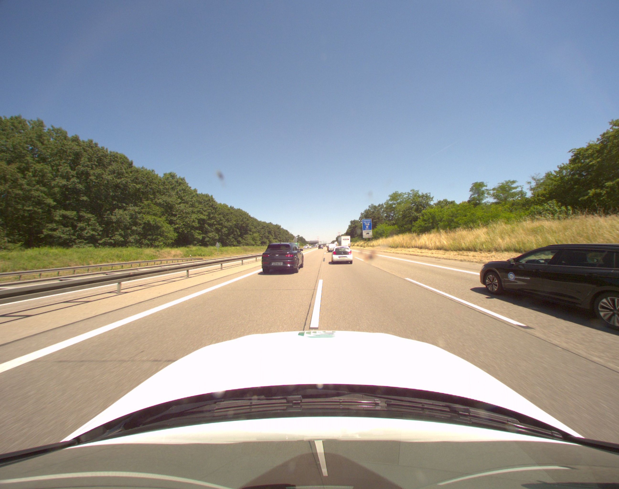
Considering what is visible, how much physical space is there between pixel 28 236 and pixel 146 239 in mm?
18088

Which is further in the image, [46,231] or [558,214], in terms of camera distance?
[46,231]

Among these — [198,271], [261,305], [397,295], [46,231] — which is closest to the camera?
[261,305]

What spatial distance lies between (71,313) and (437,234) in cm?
3502

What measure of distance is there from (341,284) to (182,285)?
20.9ft

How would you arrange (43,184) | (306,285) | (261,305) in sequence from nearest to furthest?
(261,305) < (306,285) < (43,184)

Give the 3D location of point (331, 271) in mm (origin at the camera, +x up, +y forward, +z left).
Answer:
(-1572, 13068, -974)

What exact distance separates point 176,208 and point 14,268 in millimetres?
39597

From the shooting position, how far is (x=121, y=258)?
31774mm

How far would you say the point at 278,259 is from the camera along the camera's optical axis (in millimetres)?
10348

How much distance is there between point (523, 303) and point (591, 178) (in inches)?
873

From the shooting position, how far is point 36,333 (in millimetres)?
4280

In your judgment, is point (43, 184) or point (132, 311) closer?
point (132, 311)

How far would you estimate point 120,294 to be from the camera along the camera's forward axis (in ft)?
25.9

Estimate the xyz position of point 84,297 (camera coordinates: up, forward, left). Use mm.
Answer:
(-1764, 7588, 7517)

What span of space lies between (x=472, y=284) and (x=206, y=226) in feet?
256

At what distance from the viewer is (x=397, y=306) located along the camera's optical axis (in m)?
5.48

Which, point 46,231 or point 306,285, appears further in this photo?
point 46,231

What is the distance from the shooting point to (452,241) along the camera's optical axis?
25028mm

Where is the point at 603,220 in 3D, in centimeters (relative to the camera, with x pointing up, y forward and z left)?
(123, 1264, -1580)

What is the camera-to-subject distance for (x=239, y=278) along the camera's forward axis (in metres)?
11.0

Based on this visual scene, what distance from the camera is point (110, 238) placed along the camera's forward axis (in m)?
48.6

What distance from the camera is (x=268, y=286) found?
27.9 feet
